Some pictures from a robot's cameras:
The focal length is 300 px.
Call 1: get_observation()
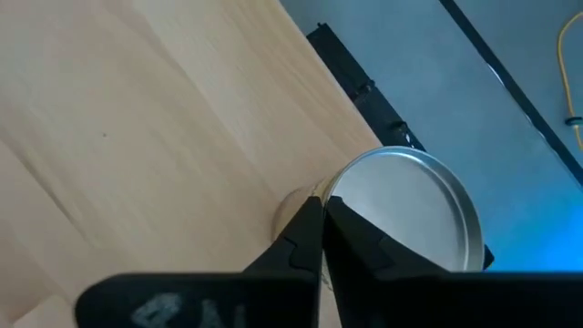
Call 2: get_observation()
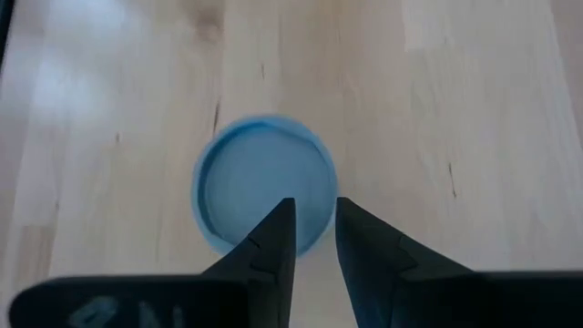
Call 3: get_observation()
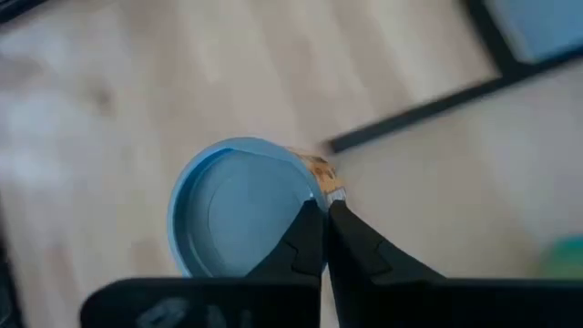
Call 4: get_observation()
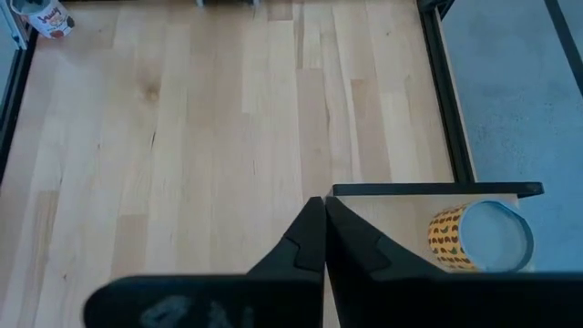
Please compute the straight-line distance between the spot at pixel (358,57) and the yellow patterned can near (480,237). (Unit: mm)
385 mm

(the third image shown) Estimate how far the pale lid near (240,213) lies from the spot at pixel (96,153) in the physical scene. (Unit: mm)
405 mm

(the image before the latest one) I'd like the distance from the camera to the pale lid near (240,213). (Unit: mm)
120 mm

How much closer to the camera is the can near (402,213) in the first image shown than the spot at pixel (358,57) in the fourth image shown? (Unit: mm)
400 mm

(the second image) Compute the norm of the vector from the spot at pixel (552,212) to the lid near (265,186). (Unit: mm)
169 mm

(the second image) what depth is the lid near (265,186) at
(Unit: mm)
134 mm

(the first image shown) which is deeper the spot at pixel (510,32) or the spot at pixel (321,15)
The spot at pixel (510,32)

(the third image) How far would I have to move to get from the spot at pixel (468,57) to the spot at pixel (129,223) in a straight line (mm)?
490 mm

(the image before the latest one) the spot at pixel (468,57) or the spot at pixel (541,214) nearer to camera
The spot at pixel (541,214)

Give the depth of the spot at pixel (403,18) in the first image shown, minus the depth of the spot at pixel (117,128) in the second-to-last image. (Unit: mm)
977 mm

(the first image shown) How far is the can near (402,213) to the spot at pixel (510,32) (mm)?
1912 mm

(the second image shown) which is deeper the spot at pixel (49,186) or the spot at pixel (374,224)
The spot at pixel (49,186)

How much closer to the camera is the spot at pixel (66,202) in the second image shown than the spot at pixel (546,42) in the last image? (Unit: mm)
1325 mm

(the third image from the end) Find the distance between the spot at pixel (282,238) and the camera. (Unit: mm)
70 mm

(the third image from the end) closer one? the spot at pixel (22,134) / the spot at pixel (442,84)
The spot at pixel (442,84)

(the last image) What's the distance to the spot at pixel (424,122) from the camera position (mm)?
493 mm

